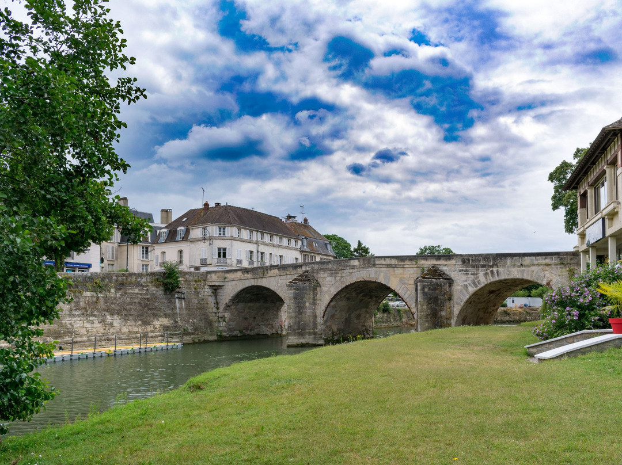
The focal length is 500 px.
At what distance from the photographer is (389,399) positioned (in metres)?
7.16

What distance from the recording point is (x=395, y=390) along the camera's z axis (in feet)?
25.3

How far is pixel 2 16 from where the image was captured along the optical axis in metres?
5.88

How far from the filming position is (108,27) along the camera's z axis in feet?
22.5

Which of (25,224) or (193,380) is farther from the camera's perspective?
(193,380)

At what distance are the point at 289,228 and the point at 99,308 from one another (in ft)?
100

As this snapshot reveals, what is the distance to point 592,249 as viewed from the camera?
18.2 m

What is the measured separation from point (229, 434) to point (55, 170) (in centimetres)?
386

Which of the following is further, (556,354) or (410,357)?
(410,357)

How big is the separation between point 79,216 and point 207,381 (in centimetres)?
628

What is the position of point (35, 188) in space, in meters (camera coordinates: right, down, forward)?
(-3.08, -0.49, 5.63)

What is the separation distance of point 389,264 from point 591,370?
1645 cm

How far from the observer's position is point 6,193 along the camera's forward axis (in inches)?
212

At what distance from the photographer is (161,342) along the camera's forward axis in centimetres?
2762

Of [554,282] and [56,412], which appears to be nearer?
[56,412]

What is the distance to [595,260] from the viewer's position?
59.7ft

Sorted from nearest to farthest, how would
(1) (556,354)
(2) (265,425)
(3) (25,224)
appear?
(3) (25,224) < (2) (265,425) < (1) (556,354)

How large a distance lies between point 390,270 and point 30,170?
19.7 meters

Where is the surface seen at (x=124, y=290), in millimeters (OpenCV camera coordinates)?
(-10416, 3268, 28109)

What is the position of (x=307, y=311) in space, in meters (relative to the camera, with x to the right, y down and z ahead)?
(-0.20, 4.11, 26.31)

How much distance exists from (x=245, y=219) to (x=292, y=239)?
7.34 meters

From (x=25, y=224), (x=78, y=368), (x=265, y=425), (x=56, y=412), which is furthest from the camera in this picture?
(x=78, y=368)

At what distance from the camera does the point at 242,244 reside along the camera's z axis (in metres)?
45.6
